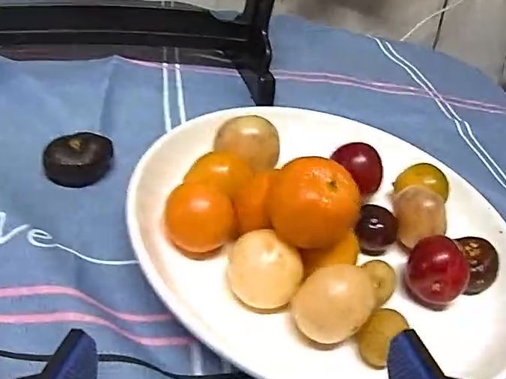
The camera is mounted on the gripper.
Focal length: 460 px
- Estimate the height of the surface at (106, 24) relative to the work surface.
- 0.040 m
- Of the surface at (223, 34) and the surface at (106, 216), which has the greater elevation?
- the surface at (223, 34)
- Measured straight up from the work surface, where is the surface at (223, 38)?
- 0.037 m
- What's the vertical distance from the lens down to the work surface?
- 0.186 m
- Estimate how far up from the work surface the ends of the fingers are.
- 0.079 m
